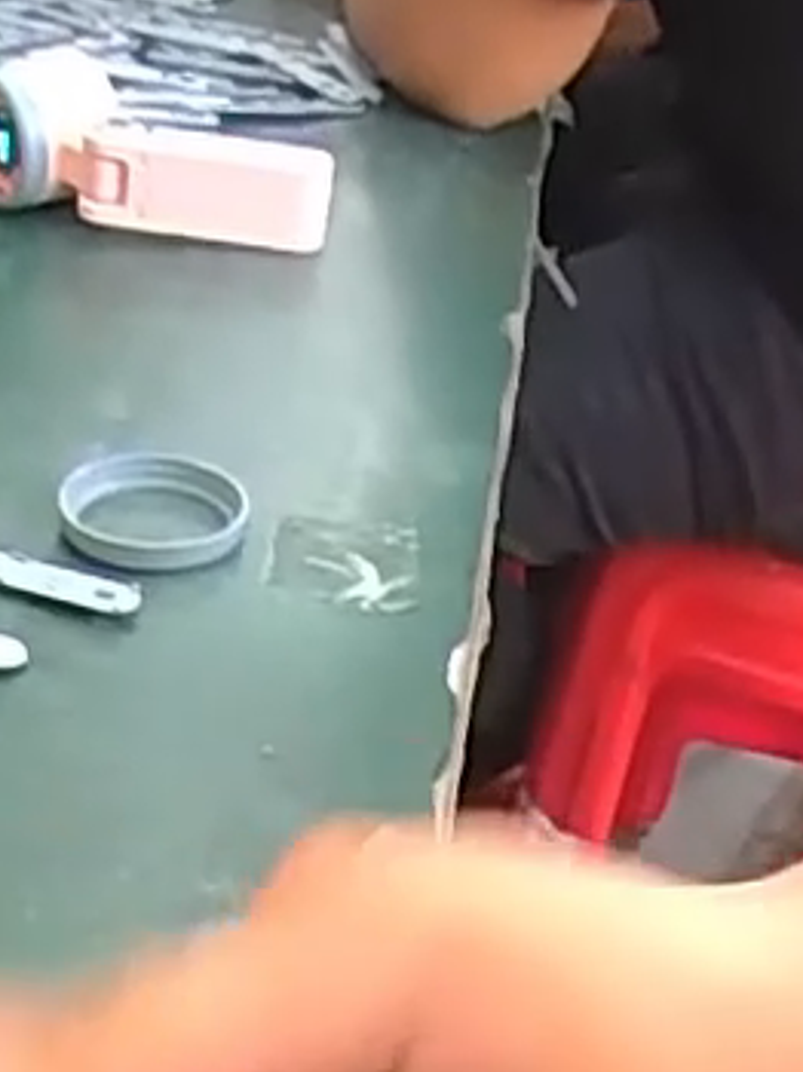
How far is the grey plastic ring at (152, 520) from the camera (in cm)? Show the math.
Endpoints: (57, 513), (249, 513)
True size ≈ 6.2 cm
Size in the image = 249 − 57 = 192 px
Focal length ≈ 1860 px
Distance from the camera = focal length × true size / size in the image = 1860 × 6.2 / 192 = 60.1 cm
